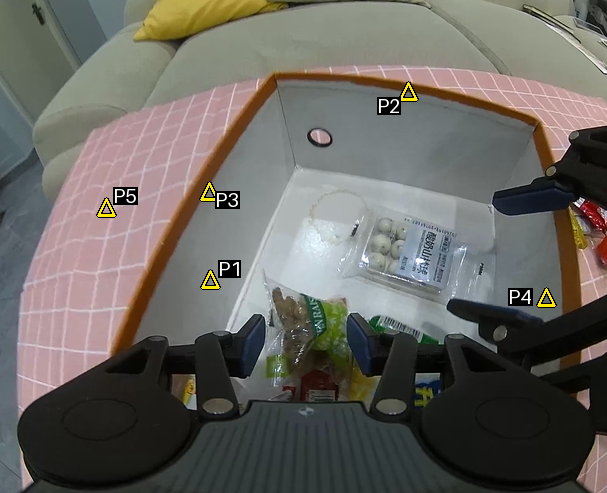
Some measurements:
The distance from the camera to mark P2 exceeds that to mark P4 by 0.057 meters.
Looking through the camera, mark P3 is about 0.165 meters away.
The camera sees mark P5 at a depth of 0.316 meters.
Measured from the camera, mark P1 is 0.187 meters away.
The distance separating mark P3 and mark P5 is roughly 0.249 meters.
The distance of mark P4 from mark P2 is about 0.164 meters.
